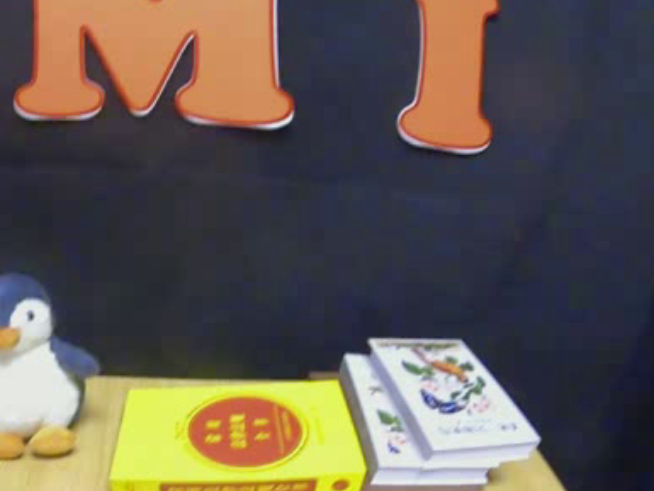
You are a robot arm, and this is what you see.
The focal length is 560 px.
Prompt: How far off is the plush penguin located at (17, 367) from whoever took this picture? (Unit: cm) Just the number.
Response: 51.0

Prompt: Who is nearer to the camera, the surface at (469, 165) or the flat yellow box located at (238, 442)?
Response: flat yellow box located at (238, 442)

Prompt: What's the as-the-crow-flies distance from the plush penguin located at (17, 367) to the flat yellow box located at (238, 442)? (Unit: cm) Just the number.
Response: 25.9

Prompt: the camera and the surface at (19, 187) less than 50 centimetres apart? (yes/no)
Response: No

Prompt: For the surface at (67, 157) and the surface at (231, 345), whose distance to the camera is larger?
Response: surface at (231, 345)

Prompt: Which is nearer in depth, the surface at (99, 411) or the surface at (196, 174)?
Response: surface at (99, 411)

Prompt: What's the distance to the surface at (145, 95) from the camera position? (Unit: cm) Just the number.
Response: 67.9

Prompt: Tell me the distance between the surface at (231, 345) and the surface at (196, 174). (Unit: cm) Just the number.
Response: 29.2

